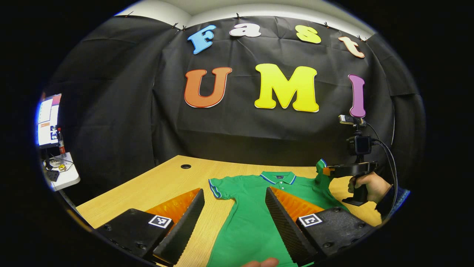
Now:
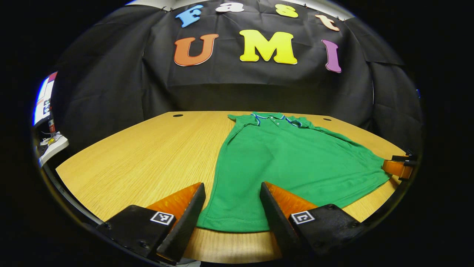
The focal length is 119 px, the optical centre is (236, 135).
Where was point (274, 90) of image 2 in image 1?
[289, 145]
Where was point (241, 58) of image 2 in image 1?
[256, 103]
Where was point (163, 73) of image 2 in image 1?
[173, 112]
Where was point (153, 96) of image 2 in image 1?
[163, 134]
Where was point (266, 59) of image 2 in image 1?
[284, 106]
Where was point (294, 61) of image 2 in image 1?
[316, 108]
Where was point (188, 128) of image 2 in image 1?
hidden
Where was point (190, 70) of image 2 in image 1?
[200, 113]
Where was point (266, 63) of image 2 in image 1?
[283, 111]
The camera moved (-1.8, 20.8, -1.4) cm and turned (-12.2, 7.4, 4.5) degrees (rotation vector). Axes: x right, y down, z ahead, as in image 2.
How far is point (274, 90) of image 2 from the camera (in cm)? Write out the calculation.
Same point in image 1: (289, 145)
Lens distortion: too large to triangulate
Estimated depth ≈ 61.5 cm
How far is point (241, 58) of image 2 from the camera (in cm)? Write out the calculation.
Same point in image 1: (256, 103)
Lens distortion: too large to triangulate
Estimated depth ≈ 56.5 cm
